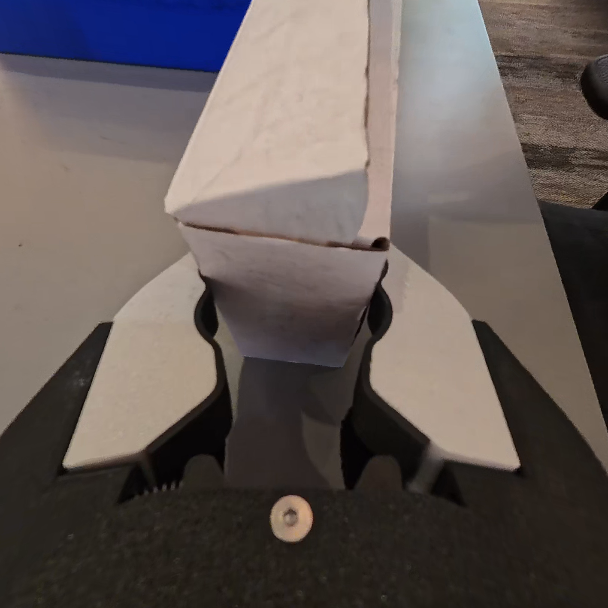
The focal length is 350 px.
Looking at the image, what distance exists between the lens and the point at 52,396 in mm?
71

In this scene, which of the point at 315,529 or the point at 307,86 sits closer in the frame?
the point at 315,529

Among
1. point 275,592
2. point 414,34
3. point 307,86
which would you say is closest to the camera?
point 275,592

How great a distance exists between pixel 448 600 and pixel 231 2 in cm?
31.8

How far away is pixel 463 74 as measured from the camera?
287 mm

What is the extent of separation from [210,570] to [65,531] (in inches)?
0.95

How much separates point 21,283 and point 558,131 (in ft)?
5.49

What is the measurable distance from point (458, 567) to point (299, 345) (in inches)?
3.90

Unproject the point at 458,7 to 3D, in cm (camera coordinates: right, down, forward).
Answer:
(16.1, -31.2, 34.1)

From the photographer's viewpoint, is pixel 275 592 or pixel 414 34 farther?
pixel 414 34

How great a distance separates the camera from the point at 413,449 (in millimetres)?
67

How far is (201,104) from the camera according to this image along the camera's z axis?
0.26 m

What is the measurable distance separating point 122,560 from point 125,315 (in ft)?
0.19

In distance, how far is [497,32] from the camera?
1.58 metres

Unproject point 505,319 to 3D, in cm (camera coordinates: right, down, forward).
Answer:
(10.6, 0.7, 18.7)

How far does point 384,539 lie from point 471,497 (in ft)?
0.06

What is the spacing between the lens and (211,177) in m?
0.08

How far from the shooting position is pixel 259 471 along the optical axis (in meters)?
0.15

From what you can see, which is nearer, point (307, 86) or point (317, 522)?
point (317, 522)

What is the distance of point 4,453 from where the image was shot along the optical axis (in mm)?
62

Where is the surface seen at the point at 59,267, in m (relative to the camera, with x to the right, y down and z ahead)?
(-0.142, -0.022, 0.195)

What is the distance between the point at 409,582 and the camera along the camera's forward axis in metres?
0.05

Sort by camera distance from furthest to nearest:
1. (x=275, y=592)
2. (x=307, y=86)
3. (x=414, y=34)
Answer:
(x=414, y=34)
(x=307, y=86)
(x=275, y=592)
